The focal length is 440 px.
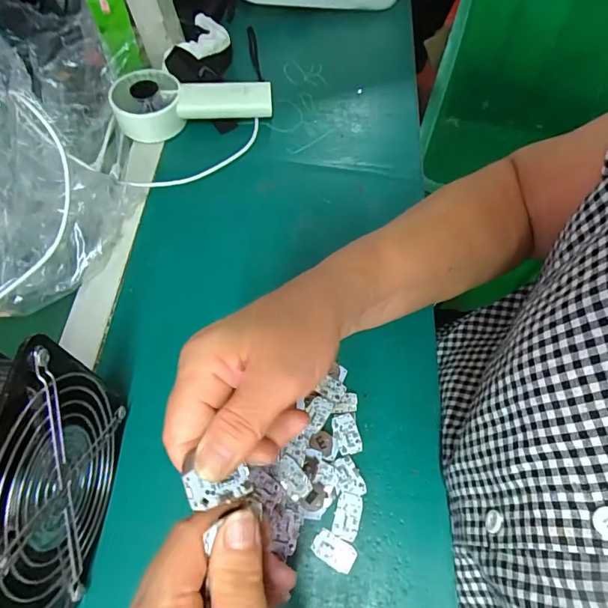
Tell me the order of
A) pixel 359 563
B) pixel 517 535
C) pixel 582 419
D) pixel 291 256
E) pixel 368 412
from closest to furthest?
1. pixel 582 419
2. pixel 517 535
3. pixel 359 563
4. pixel 368 412
5. pixel 291 256

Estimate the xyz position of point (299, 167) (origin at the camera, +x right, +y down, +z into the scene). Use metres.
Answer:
(-0.005, -0.149, 0.477)

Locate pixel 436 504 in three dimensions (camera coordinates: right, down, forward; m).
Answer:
(0.098, 0.148, 0.322)

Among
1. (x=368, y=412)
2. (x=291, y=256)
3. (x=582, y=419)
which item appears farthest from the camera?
(x=291, y=256)

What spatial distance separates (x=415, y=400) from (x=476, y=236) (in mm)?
147

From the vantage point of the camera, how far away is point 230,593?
174 mm

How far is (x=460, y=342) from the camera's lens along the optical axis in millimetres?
385

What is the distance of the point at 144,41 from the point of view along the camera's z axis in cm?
51.5

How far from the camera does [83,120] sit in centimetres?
48.8

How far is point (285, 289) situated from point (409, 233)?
9.5 centimetres

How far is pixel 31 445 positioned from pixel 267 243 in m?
0.27

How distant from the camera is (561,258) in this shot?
25.4cm

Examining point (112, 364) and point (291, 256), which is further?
point (291, 256)

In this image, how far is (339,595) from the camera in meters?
0.30

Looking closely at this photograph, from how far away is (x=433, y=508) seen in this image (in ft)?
1.05

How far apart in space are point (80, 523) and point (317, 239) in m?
0.31

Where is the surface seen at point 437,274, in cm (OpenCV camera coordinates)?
(8.7, -1.9, 28.6)

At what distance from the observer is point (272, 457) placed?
0.21m

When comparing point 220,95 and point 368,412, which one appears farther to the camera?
point 220,95

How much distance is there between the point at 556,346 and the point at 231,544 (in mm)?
181

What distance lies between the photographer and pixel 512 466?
0.787 feet

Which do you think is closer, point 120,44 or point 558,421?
point 558,421

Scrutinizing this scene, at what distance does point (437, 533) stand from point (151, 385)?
0.836 ft
